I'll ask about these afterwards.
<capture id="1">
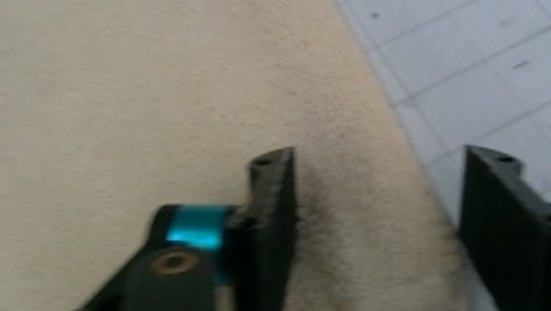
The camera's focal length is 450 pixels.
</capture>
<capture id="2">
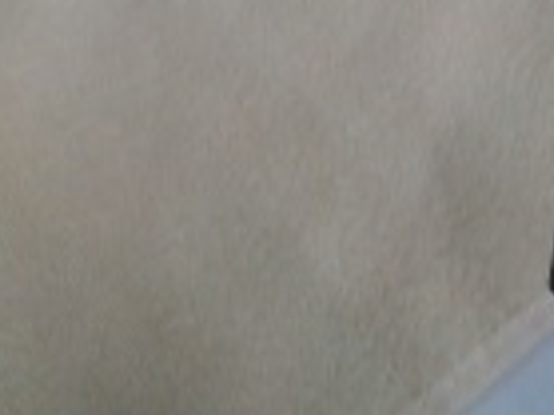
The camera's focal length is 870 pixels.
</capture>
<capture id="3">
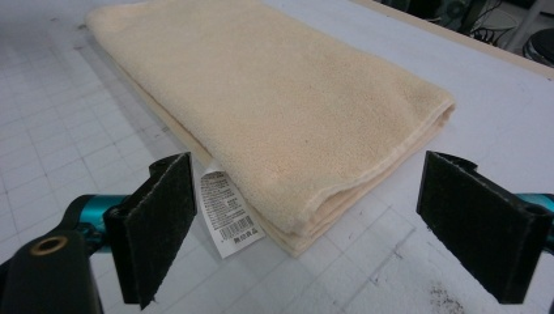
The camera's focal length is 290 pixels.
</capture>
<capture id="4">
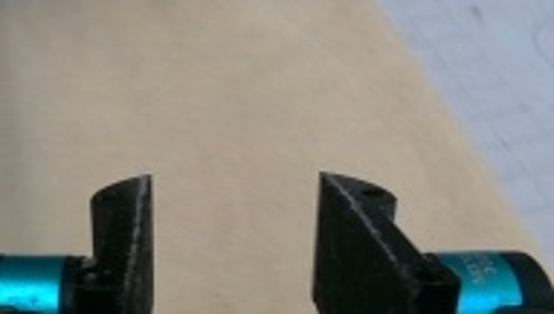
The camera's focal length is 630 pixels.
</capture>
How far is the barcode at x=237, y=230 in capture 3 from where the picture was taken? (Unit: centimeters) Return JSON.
{"result_cm": 17.2}
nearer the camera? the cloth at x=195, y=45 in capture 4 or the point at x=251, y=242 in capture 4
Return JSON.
{"result": "point at x=251, y=242 in capture 4"}
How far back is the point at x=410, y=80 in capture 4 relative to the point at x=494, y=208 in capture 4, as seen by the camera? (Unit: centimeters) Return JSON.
{"result_cm": 5.3}
